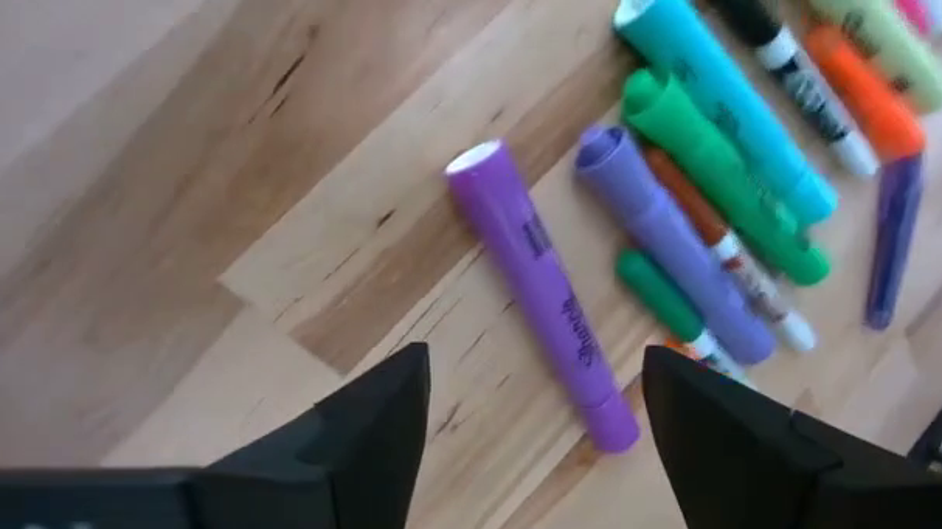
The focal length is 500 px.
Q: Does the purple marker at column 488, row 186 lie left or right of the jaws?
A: Left!
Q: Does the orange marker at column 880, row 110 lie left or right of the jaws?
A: Right!
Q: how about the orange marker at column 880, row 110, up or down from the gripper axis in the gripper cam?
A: Nudge it up.
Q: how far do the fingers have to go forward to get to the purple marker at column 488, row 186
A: The purple marker at column 488, row 186 is 4.1 cm ahead.
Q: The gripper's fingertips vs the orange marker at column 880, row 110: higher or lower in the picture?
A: The gripper's fingertips are lower in the picture.
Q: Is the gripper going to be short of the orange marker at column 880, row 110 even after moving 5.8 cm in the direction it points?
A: yes
